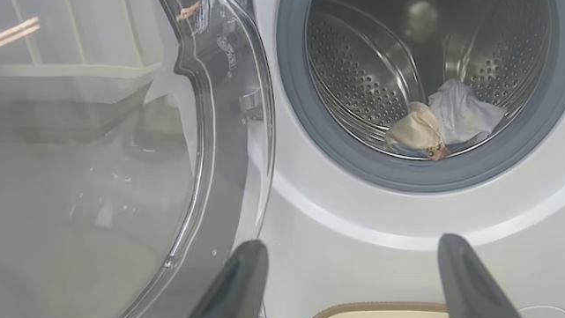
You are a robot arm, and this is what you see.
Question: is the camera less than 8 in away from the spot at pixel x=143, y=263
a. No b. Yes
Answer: a. No

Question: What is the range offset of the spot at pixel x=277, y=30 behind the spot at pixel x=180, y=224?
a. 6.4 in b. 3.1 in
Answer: b. 3.1 in

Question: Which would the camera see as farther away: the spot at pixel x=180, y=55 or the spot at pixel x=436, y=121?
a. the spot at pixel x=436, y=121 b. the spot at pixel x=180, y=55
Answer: a. the spot at pixel x=436, y=121

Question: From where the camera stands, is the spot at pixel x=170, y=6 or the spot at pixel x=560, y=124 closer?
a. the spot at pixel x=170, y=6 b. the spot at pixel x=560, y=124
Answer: a. the spot at pixel x=170, y=6

